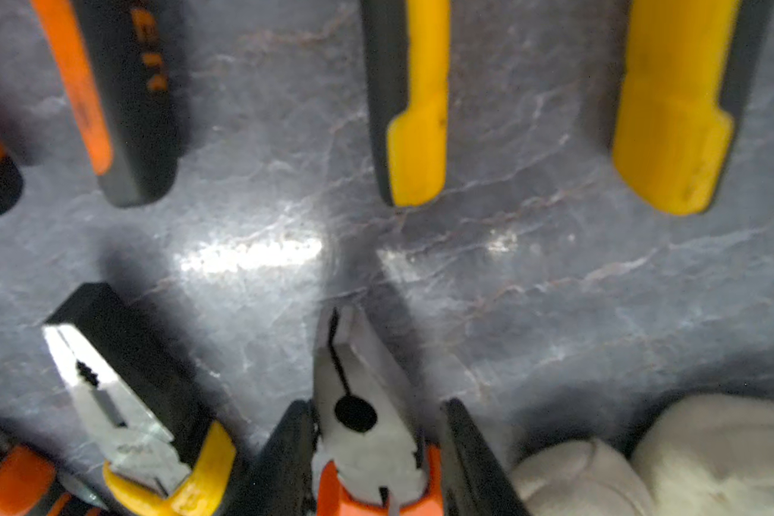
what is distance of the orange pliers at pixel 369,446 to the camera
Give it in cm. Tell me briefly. Close to 9.3 centimeters.
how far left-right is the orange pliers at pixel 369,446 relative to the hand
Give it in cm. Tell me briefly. 0.1 centimeters to the left, more or less.
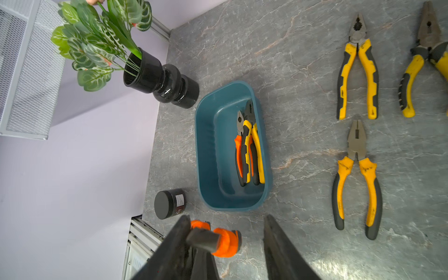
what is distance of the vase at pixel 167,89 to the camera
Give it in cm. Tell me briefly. Close to 41.7 centimeters.
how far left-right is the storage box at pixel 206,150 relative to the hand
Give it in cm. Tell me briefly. 4.8 centimeters to the left, more or less.
